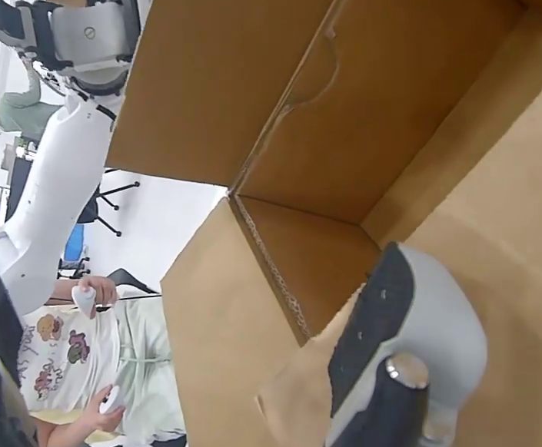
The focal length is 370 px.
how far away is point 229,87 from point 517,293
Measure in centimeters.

My estimate is 22.3 cm.

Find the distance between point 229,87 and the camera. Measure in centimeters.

The depth is 27.8 cm.

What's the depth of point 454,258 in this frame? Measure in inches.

Approximately 5.7 in.

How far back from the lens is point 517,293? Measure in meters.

0.129 m from the camera.

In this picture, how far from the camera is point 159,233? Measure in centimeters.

It's about 244.7 cm away.

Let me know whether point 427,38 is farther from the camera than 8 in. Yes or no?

Yes

